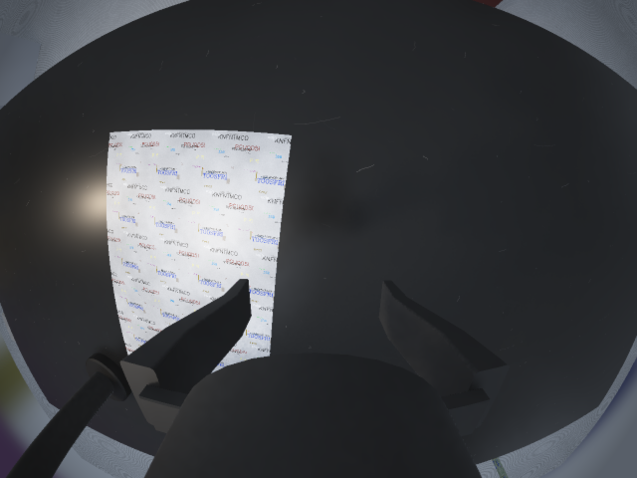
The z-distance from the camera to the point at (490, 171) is 8.6 inches.
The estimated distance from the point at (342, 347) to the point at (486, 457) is 18.6 inches.
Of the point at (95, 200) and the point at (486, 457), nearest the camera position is the point at (95, 200).
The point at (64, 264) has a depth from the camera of 10.2 inches.
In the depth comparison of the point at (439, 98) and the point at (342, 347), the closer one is the point at (439, 98).
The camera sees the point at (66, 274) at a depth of 10.3 inches.
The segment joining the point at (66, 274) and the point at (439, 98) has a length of 20.2 inches.
